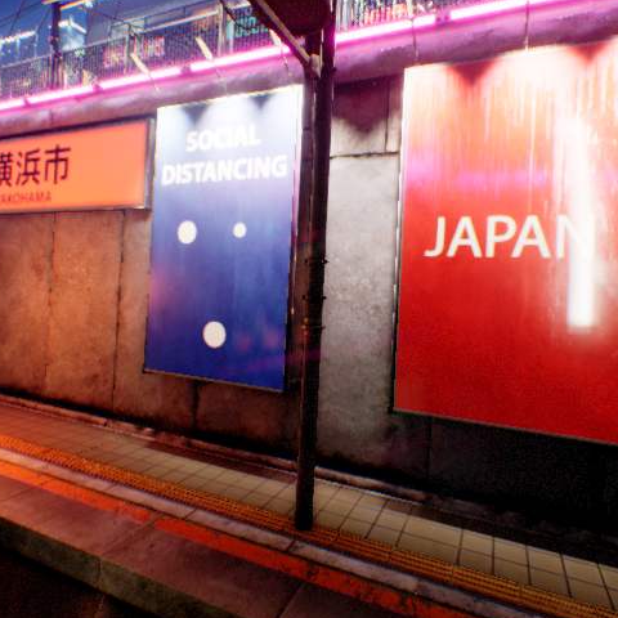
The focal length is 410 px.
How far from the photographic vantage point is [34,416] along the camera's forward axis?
866cm

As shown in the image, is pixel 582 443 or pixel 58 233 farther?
pixel 58 233

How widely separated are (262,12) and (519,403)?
188 inches

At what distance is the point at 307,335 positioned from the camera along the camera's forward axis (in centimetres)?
488

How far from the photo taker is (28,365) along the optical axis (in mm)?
9429

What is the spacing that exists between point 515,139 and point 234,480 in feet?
19.1

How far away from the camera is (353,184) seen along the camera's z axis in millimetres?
6096

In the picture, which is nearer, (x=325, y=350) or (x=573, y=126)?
(x=573, y=126)

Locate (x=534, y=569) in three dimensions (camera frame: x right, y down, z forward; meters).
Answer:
(2.37, 2.71, 4.37)

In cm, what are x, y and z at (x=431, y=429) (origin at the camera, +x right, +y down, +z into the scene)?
(171, 164, 572)

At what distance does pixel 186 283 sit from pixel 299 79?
12.1ft

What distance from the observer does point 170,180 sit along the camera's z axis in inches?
266

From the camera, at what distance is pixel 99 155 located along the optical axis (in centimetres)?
820

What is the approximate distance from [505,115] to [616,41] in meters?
1.26

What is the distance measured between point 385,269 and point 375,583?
3.73 m

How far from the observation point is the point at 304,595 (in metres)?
3.99

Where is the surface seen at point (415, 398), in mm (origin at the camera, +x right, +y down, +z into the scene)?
(1335, 1097, 5145)

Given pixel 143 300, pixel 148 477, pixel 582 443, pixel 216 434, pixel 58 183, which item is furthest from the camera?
pixel 58 183

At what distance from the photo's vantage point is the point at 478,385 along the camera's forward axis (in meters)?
4.82

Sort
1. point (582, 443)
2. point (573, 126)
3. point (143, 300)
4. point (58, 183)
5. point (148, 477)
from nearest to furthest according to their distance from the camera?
point (573, 126) → point (582, 443) → point (148, 477) → point (143, 300) → point (58, 183)

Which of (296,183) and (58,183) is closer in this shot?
(296,183)

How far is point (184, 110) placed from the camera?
6603 mm

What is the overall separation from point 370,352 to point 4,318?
28.4 ft
